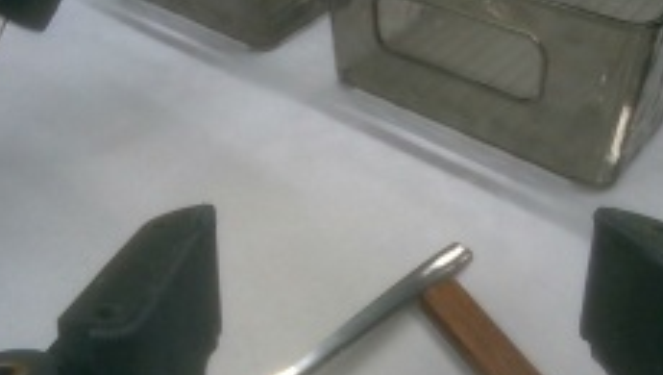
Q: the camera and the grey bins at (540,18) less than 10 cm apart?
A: No.
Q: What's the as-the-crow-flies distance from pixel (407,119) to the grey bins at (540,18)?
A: Estimated: 9.1 cm.
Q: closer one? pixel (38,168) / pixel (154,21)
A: That would be pixel (38,168).
